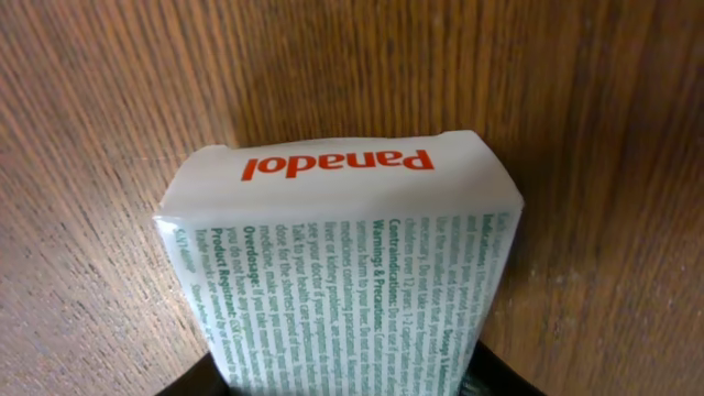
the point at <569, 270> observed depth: 9.4 centimetres
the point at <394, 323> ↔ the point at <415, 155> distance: 2.9 centimetres
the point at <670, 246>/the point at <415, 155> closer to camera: The point at <415, 155>
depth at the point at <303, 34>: 6.4 centimetres
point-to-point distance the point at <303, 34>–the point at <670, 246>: 10.4 centimetres
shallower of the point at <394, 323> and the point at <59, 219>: The point at <394, 323>
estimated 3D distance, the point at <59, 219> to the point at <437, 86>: 9.1 centimetres
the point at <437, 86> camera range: 6.9 centimetres
